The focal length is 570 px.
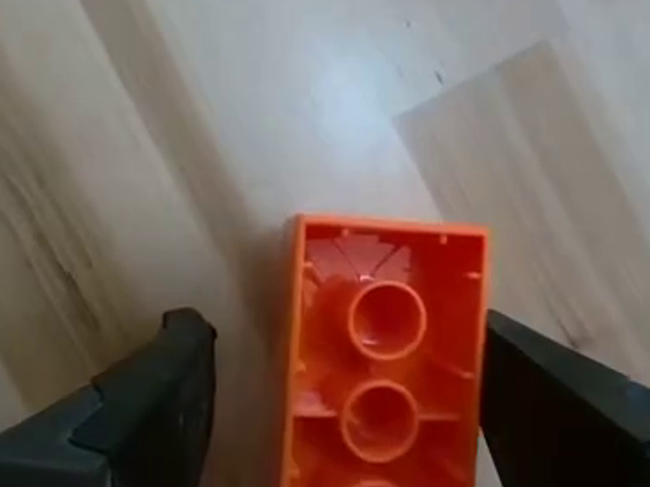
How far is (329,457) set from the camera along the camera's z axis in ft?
0.297

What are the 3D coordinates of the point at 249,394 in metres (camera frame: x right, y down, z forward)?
(-0.014, 0.028, 0.105)

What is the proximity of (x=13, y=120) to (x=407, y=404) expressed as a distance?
0.270 feet

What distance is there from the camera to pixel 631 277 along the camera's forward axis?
0.388ft

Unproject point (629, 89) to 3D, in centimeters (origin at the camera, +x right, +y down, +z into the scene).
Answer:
(6.0, -3.1, 11.7)

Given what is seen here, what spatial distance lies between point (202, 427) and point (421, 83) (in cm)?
7.4

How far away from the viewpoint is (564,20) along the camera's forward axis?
0.115 meters

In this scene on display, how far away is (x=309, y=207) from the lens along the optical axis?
0.349 ft

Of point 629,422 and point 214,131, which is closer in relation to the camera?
point 629,422

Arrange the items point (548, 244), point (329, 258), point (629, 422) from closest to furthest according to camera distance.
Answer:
point (629, 422) < point (329, 258) < point (548, 244)

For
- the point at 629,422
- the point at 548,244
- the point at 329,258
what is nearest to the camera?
the point at 629,422

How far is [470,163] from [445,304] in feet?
0.105

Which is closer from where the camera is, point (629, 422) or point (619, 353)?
point (629, 422)

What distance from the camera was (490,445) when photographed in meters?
0.099

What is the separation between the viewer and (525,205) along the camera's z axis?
114mm

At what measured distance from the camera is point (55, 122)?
0.320 feet

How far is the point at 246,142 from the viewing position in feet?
0.341

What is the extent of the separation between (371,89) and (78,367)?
0.243 feet

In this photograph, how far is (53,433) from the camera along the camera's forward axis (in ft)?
0.199

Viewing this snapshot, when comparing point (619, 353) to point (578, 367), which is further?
point (619, 353)

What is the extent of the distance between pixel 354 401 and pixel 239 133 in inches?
2.01

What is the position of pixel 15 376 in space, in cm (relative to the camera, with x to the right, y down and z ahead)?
(-5.5, 2.4, 9.7)
